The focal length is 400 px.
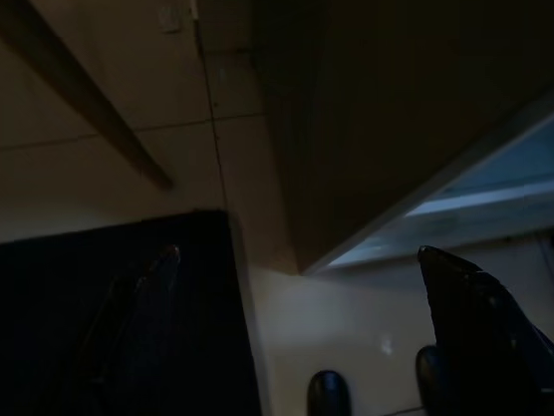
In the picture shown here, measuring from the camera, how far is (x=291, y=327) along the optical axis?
0.67 m

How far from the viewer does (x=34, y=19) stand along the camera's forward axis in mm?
381

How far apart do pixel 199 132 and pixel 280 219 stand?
9.08 inches

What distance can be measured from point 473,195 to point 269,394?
1.441ft

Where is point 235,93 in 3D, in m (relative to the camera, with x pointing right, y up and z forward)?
(-0.082, 0.229, 0.797)

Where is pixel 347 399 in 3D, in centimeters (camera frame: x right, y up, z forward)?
(11.2, -30.4, 62.7)

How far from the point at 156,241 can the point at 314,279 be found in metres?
0.28

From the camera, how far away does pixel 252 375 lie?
0.64 metres

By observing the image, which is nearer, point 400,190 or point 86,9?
point 400,190

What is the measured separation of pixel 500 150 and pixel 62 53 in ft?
1.38

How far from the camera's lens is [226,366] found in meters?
0.64

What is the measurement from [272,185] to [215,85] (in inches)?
9.46

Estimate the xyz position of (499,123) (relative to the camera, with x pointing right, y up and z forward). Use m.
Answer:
(0.091, 0.035, 0.163)

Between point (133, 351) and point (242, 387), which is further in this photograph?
point (242, 387)

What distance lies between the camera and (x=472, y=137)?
0.588 ft

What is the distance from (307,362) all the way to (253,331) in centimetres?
10.2

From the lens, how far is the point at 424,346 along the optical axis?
2.242ft

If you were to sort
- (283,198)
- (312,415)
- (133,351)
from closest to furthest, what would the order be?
(133,351) < (312,415) < (283,198)

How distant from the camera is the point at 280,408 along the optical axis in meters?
0.63

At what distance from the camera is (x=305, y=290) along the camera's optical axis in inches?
27.10

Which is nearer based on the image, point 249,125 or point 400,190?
point 400,190

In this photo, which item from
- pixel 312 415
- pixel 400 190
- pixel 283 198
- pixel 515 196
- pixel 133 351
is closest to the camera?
pixel 133 351

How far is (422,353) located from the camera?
0.68 metres
